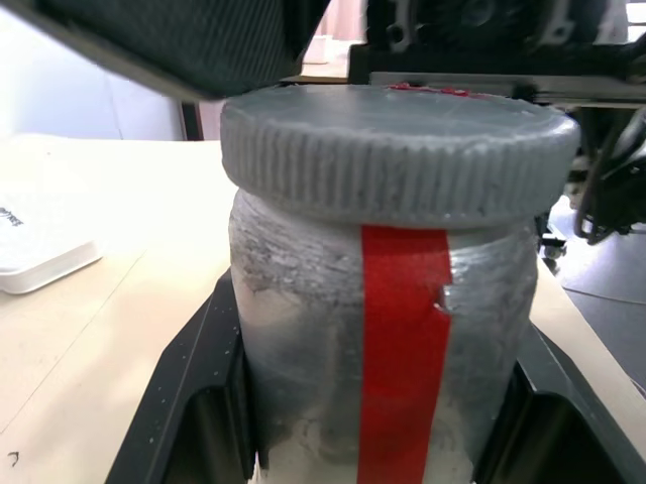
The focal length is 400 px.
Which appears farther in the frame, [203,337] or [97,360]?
[97,360]

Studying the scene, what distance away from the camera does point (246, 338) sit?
2.44 inches

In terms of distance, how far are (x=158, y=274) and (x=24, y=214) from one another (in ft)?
0.536

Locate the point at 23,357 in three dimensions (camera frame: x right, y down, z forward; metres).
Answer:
(-0.214, 0.082, 0.280)

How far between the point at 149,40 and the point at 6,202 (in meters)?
0.487

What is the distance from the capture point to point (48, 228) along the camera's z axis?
37.6cm

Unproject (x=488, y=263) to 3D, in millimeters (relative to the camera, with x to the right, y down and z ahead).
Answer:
(23, 3, 56)

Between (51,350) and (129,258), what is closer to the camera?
(51,350)

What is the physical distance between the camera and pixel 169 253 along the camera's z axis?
1.307 feet

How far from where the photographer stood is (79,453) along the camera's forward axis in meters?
0.222

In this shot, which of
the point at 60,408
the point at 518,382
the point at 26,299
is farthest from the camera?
the point at 26,299

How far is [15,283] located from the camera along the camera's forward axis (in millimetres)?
335

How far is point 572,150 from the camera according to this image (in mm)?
57

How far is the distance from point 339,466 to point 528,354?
35 millimetres

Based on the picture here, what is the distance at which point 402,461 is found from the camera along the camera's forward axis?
2.34 inches

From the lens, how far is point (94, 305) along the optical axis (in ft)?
1.083

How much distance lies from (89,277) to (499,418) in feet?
1.262
